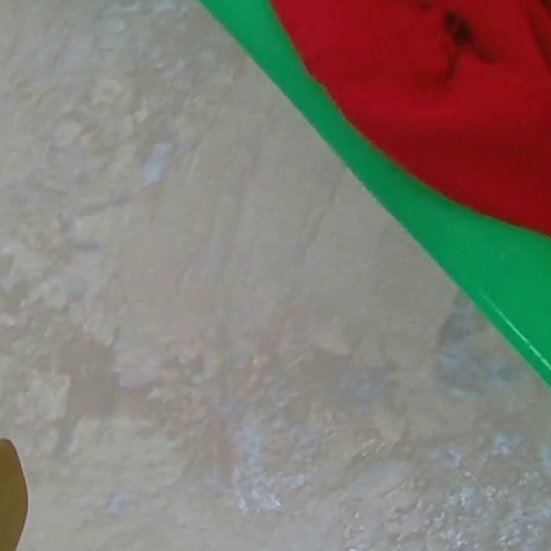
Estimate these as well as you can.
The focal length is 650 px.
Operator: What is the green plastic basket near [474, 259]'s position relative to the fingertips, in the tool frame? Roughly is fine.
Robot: Right: 21 mm, up: 22 mm, forward: 24 mm
